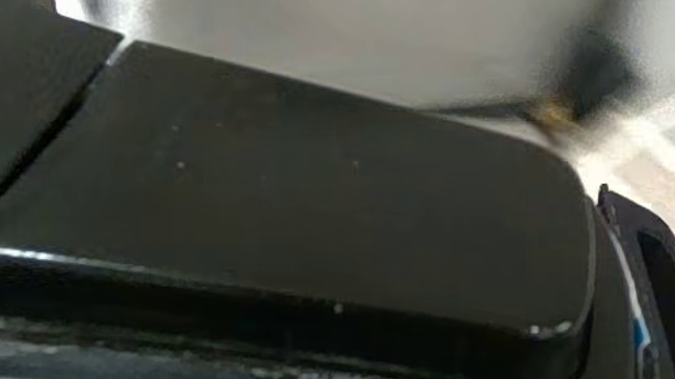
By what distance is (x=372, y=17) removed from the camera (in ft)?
1.77

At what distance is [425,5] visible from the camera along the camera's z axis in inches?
21.77

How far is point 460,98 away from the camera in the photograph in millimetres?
626

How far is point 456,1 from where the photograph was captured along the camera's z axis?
56.4 centimetres
